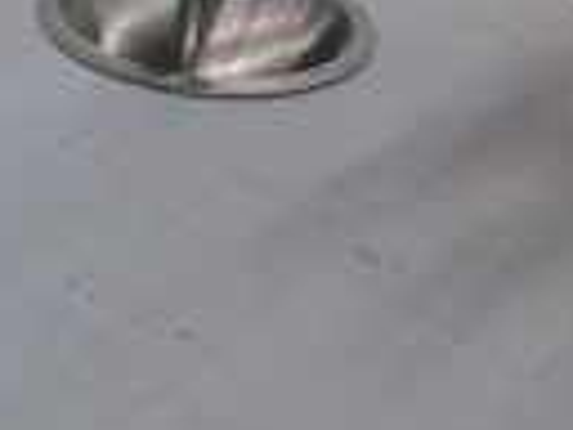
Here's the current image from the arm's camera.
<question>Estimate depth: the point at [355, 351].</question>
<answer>The point at [355, 351] sits about 11.4 in away.</answer>
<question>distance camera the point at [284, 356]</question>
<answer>11.2 in, roughly.</answer>
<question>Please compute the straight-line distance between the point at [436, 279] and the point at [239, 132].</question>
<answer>Around 3.9 in, point to point.</answer>
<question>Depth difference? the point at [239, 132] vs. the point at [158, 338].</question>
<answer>Looks like 4.0 in.</answer>
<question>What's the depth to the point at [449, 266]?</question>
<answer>The depth is 13.1 in.</answer>
